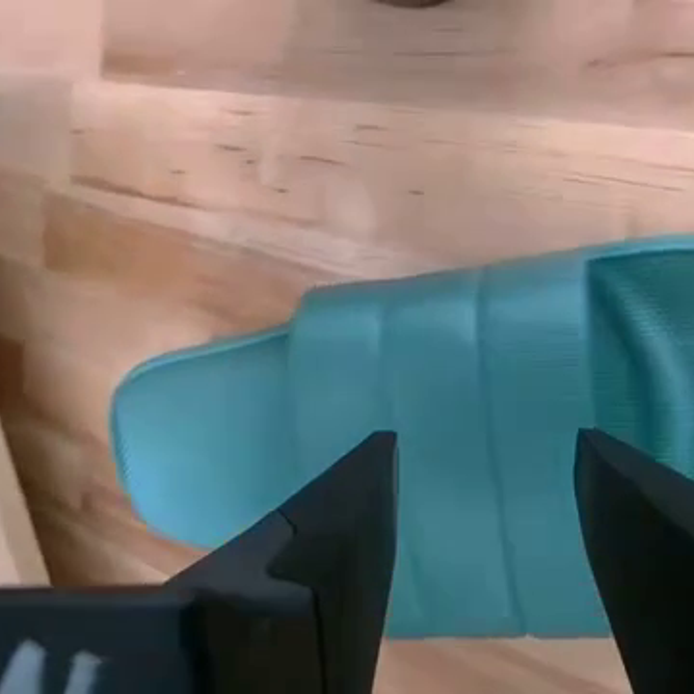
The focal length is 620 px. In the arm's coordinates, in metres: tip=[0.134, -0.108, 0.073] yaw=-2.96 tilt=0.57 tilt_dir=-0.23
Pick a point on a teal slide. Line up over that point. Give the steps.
Teal slide: pixel (679, 340)
Spot straight below the gripper: (567, 411)
Error right in the picture ≈ 0.018 m
Error up in the picture ≈ 0.015 m
Picture right, in the arm's axes = (cos(yaw), sin(yaw)) = (cos(-2.96), sin(-2.96)) = (-0.984, -0.181)
Picture up, in the arm's axes = (-sin(yaw), cos(yaw)) = (0.181, -0.984)
Move = error right * picture right + error up * picture up = 0.018 * (-0.984, -0.181) + 0.015 * (0.181, -0.984) = (-0.015, -0.018) m
New position = tip + move = (0.134, -0.108) + (-0.015, -0.018) = (0.119, -0.126) m
Distance to move = sqrt((-0.015)^2 + (-0.018)^2) = 0.023 m
Already lined up (within 0.02 m)? 0.023 >= 0.02, so no
